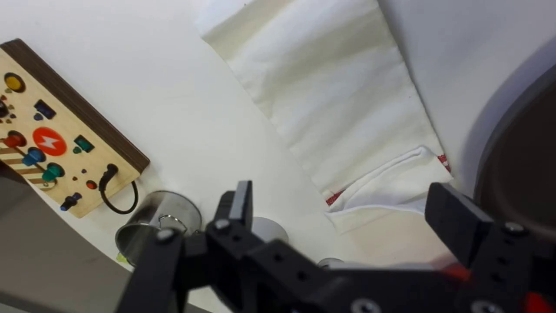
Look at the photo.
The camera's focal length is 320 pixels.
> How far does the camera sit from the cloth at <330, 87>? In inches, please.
Approximately 12.6 inches.
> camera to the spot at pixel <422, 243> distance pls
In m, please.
About 0.424 meters.
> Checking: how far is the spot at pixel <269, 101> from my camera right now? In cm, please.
The depth is 33.5 centimeters.
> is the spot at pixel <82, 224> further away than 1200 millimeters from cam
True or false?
false
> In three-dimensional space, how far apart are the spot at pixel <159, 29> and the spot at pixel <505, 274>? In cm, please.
It's about 33.5 centimeters.
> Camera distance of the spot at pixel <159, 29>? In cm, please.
It's about 31.8 centimeters away.
